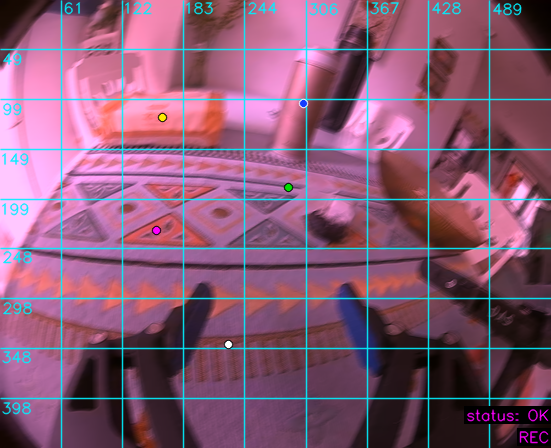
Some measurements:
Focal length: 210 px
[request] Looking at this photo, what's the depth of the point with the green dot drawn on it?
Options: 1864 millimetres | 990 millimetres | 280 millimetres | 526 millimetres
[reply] 280 millimetres
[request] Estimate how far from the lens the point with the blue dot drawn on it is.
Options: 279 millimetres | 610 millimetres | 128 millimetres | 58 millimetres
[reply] 279 millimetres
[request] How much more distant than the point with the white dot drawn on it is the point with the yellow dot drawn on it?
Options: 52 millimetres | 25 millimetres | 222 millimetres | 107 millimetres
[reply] 107 millimetres
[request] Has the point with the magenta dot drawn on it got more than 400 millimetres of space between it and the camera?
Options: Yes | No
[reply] No
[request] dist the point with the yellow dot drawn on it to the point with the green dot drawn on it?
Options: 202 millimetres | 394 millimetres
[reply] 202 millimetres
